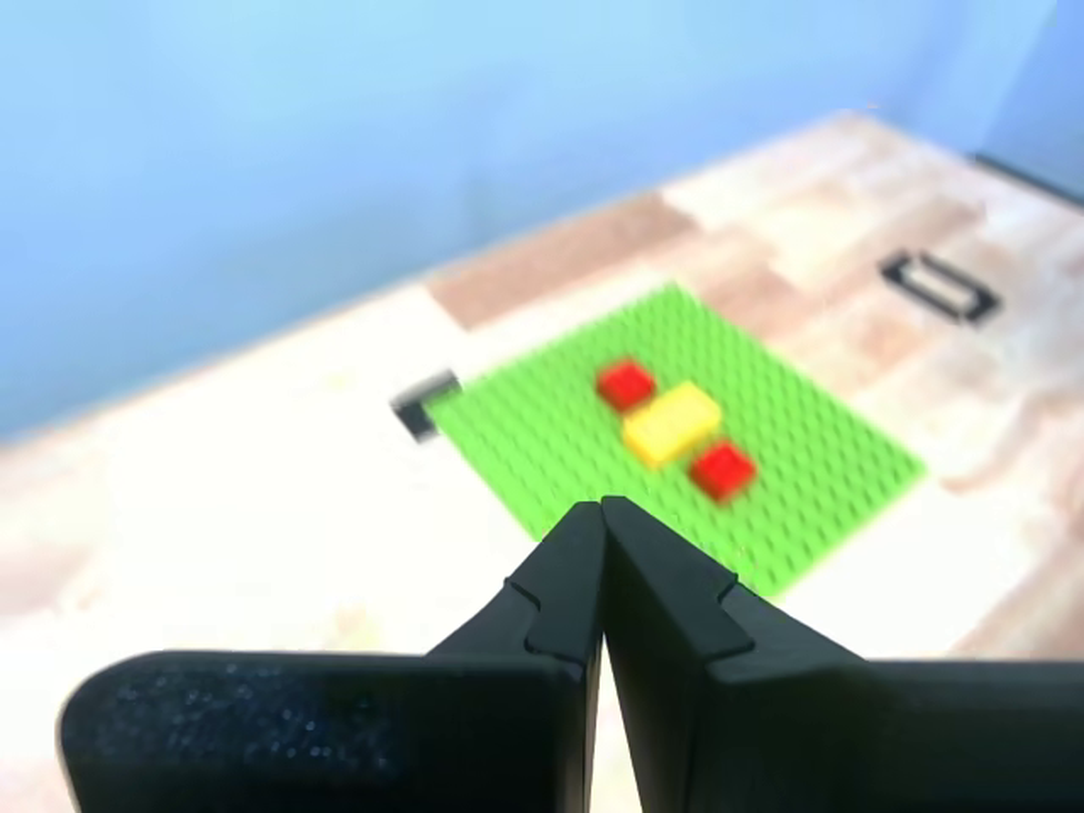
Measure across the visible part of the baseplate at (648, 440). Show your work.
Actual size ≈ 25.2 cm
Edge pixels: (531, 354), (814, 563)
Apparent size = sqrt((814 - 531)^2 + (563 - 354)^2) = 352 px
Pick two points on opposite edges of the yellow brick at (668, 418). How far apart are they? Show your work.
Actual size ≈ 4.2 cm
Edge pixels: (656, 398), (688, 450)
Apparent size = sqrt((688 - 656)^2 + (450 - 398)^2) = 61 px
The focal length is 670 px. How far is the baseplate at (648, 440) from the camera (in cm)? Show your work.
Depth = focal length * actual size / apparent size = 670 * 25.2 / 352 = 48.0 cm
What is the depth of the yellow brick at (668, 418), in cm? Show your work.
Depth = focal length * actual size / apparent size = 670 * 4.2 / 61 = 46.1 cm
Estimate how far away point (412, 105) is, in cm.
105.2
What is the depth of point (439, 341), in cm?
53.9
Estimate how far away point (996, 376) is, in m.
0.522
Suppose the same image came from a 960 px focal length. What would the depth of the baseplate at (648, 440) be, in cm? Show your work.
Depth = focal length * actual size / apparent size = 960 * 25.2 / 352 = 68.7 cm
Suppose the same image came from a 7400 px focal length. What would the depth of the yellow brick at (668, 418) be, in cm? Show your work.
Depth = focal length * actual size / apparent size = 7400 * 4.2 / 61 = 509.5 cm
